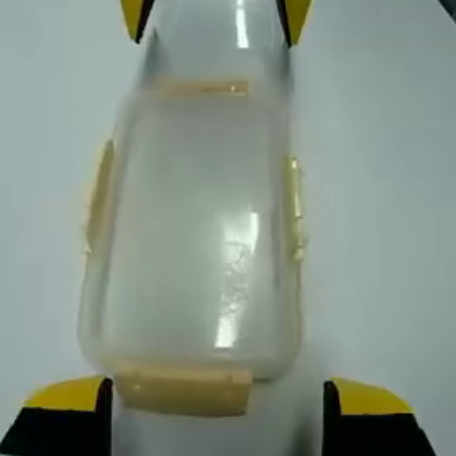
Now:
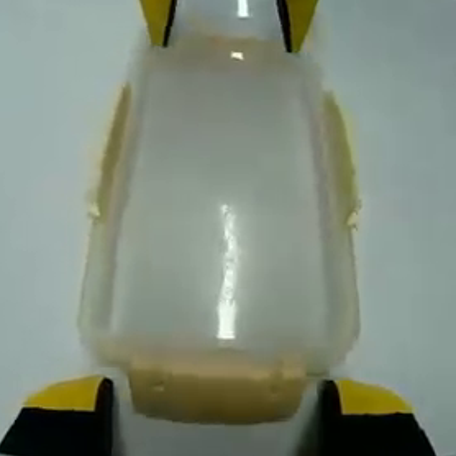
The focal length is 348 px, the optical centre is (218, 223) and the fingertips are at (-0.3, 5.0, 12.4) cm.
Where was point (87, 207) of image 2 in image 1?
[82, 239]
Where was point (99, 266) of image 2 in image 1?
[93, 286]
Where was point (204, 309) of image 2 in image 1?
[187, 321]
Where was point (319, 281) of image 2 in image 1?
[274, 298]
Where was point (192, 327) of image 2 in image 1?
[178, 338]
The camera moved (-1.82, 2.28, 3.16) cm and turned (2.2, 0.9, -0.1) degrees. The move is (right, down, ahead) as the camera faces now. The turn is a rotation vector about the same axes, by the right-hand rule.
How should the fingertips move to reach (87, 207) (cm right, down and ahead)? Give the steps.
In image 1: (82, 239)
Lens distortion: small
With the camera's turn undone = (82, 239) rotated by (-2.2, -0.9, 0.1) degrees = (75, 252)
Shift in y = 252 - 207 = 45 px
Pixels from centre = 252 - 223 = 29 px
Depth = (focal length * move down - pixels from centre * move ahead) / shift = (348 * 2.28 - 29 * 3.16) / 45 = (793.44 - 91.64) / 45 = 701.8 / 45 = 15.6 cm
Right of the camera: about -6.2 cm
Down from the camera: about -0.7 cm
Offset = (right, down, depth) - fingertips = (-6.2, -0.7, 15.6) - (-0.3, 5.0, 12.4) = (-5.9, -5.7, 3.2) cm
Between the fingers? no
